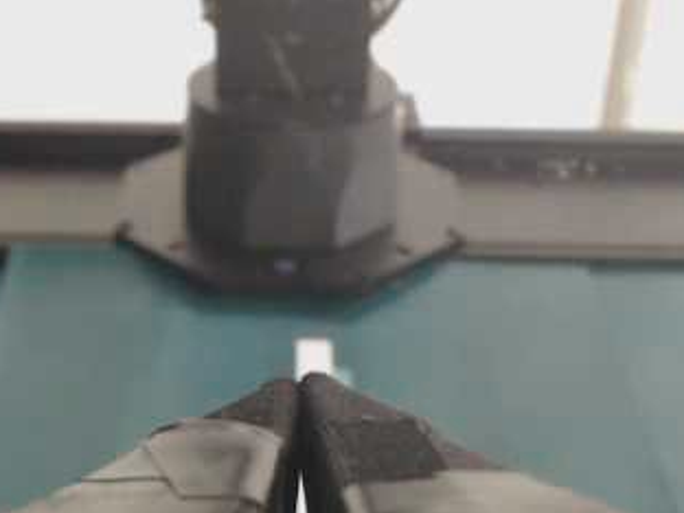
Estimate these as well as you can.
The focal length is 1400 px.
the surface at (305, 268) ↔ the surface at (75, 161) distance = 225 mm
the surface at (112, 384) distance from lens = 605 mm
closer: the surface at (305, 268) or the surface at (411, 395) = the surface at (411, 395)
distance from camera to the surface at (568, 189) = 811 mm
measured depth of the surface at (75, 446) = 563 mm
line length the surface at (411, 395) to the surface at (297, 229) = 131 mm
the surface at (75, 161)-the surface at (297, 229) closer to camera = the surface at (297, 229)
3D dist the surface at (112, 384) to the surface at (75, 446) = 48 mm
